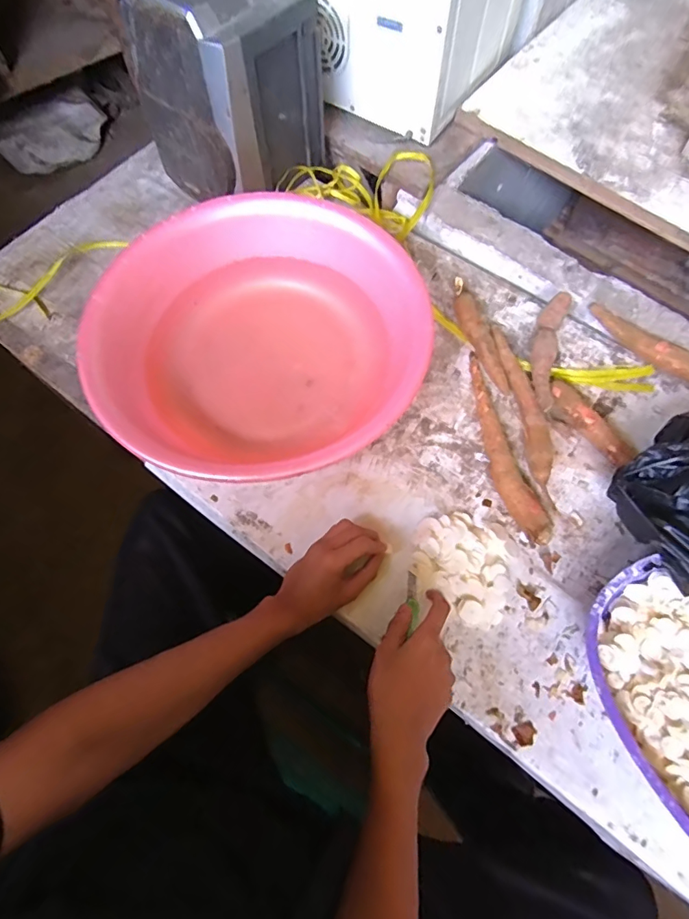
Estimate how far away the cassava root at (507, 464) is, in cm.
60.8
